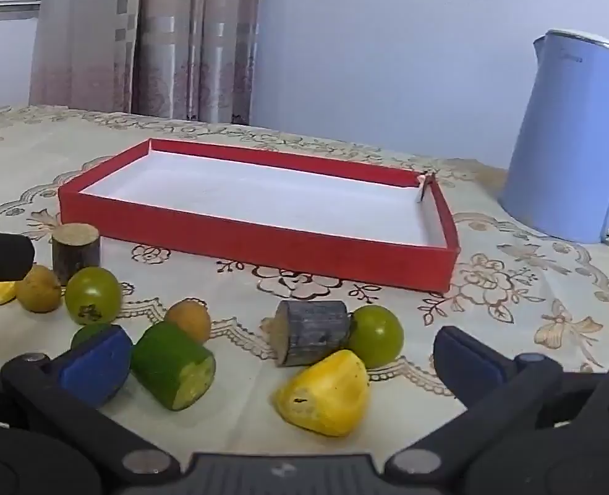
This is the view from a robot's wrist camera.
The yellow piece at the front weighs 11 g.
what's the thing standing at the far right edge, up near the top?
a light blue kettle
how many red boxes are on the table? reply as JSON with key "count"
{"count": 1}
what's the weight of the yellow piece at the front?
The yellow piece at the front weighs 11 g.
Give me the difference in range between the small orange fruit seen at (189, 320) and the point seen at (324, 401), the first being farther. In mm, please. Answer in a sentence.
Depth difference is 43 millimeters.
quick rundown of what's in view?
A red box with a white inside, a blue kettle, green, yellow and orange fruit or vegetable pieces, short dark cylinders, a patterned tablecloth, a curtain and the black gripper.
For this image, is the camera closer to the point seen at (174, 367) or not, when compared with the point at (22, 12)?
yes
